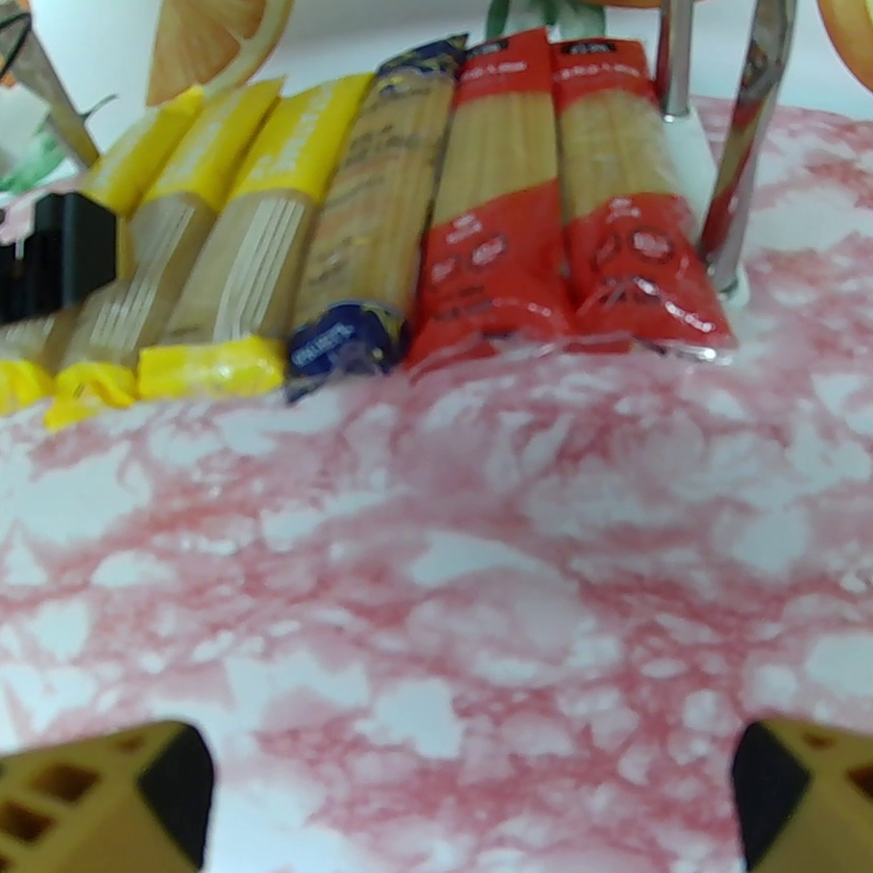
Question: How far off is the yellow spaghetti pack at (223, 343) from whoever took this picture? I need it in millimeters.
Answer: 287 mm

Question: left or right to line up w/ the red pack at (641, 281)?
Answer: right

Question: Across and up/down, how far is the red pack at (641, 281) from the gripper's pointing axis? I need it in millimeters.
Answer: 70 mm to the right, 32 mm up

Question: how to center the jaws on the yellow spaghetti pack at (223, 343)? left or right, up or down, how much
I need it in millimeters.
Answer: 120 mm to the left, 2 mm up

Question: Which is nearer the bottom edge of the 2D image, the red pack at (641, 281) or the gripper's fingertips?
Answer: the gripper's fingertips

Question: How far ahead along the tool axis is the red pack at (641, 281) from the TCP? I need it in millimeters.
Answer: 207 mm

